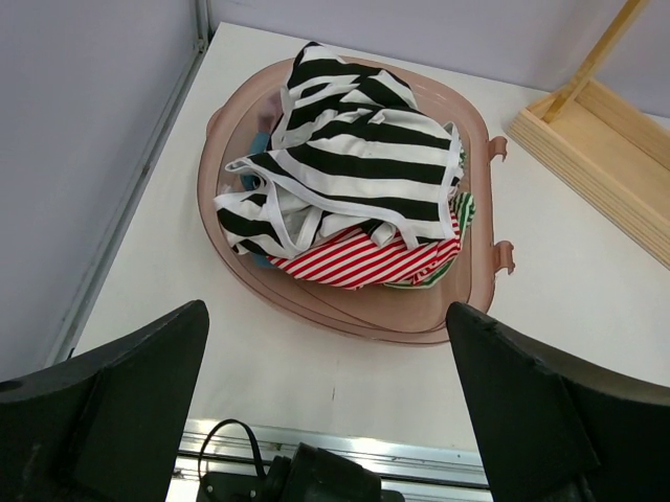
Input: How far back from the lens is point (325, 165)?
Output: Approx. 38.2 cm
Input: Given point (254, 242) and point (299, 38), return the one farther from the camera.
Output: Point (299, 38)
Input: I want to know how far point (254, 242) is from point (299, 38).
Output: Approx. 54.9 cm
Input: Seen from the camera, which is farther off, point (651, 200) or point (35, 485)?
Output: Point (651, 200)
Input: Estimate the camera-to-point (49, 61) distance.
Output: Approx. 38.3 cm
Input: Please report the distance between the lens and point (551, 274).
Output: Approx. 59.3 cm
